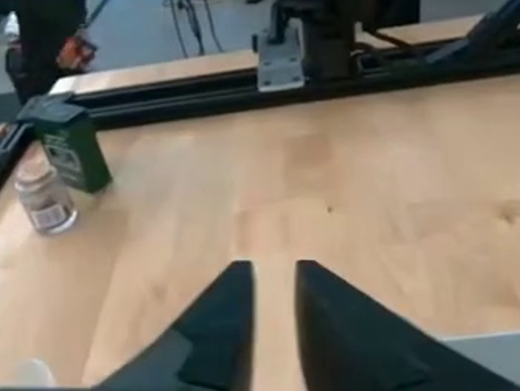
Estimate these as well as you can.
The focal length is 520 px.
the box at [74, 149] horizontal side vs hand:
left
jaw tips to the box at [74, 149] forward along the tool axis:
36 centimetres
